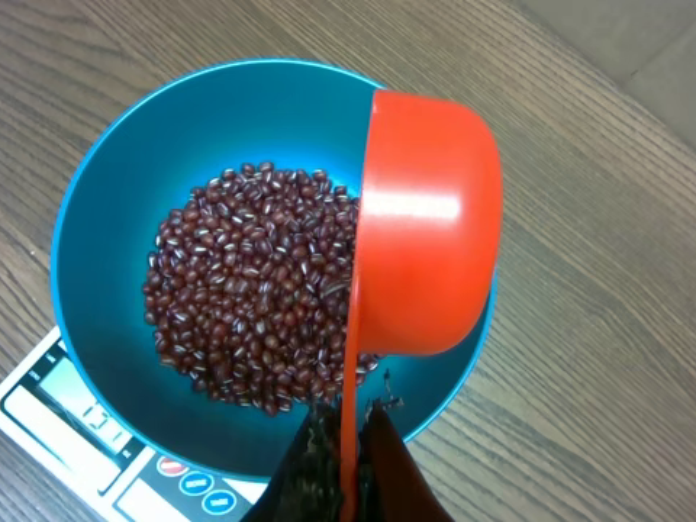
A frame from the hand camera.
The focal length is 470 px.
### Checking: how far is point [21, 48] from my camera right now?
~11.6 inches.

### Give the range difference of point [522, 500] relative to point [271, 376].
~2.0 inches.

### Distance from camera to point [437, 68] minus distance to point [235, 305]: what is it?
~4.8 inches.

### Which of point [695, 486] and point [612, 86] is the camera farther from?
Point [612, 86].

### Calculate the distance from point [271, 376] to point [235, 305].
~1.4 inches.

